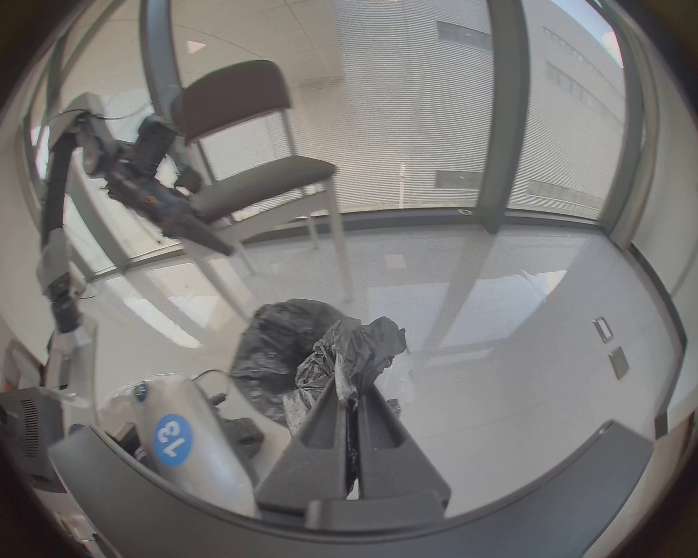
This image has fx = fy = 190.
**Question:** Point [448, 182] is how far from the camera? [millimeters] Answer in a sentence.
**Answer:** The depth of point [448, 182] is 842 millimeters.

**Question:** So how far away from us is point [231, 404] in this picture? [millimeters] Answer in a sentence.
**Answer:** Relative to the camera, point [231, 404] sits at a depth of 442 millimeters.

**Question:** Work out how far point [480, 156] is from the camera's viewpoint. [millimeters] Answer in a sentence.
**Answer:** In this image, the depth of point [480, 156] is roughly 723 millimeters.

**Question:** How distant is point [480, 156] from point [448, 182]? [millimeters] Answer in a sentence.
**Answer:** Measured in 3D, the distance from point [448, 182] to point [480, 156] is 222 millimeters.

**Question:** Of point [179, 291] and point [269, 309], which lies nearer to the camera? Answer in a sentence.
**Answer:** When point [179, 291] and point [269, 309] are compared by distance to the camera, the closer is point [269, 309].

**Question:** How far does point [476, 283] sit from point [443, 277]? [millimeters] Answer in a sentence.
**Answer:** Measured in 3D, the distance from point [443, 277] to point [476, 283] is 135 millimeters.

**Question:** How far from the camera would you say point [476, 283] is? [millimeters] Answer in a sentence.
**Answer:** The z-distance from the camera to point [476, 283] is 651 millimeters.

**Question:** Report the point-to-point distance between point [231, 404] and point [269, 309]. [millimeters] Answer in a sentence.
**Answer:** Between point [231, 404] and point [269, 309], the distance is 369 millimeters.

